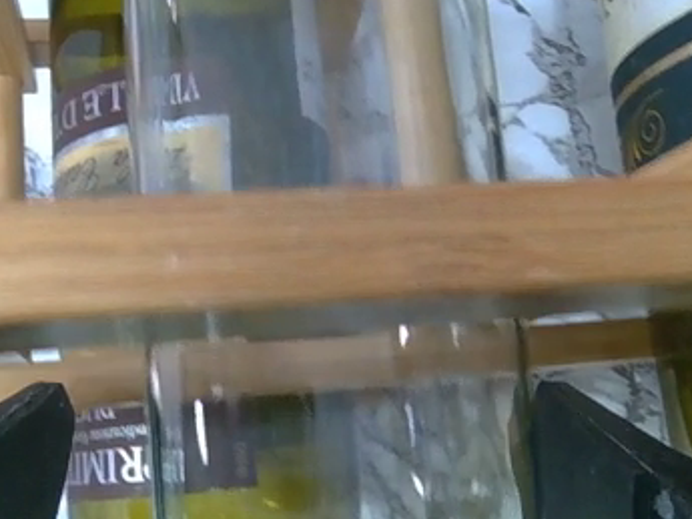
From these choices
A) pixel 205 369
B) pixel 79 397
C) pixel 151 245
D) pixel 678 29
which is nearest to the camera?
pixel 151 245

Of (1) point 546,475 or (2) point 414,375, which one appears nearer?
(2) point 414,375

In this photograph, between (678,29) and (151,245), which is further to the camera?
(678,29)

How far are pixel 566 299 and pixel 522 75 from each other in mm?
210

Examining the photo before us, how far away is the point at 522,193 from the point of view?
6.6 centimetres

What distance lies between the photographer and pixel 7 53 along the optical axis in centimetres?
24.4

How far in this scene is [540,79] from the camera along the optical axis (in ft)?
0.875

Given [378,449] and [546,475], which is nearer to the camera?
[378,449]

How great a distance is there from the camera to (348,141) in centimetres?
11.8

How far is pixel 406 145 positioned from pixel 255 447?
0.148 feet

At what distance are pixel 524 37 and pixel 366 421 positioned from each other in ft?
0.620

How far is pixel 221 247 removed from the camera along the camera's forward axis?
0.200ft

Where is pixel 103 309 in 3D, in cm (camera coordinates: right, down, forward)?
(-1.7, 0.3, 5.9)

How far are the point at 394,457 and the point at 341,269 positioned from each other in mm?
56

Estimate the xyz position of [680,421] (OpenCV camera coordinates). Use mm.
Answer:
(60, 29, 155)

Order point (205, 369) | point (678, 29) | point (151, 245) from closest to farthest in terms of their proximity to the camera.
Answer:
point (151, 245)
point (205, 369)
point (678, 29)

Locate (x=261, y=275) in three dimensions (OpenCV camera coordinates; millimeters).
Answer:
(-6, 1, 61)

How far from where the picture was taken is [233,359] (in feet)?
0.363

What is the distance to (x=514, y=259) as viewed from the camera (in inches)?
2.57

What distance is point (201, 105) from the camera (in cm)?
11.8

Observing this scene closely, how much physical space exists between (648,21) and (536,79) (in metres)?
0.125

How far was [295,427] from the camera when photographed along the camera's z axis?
0.363ft
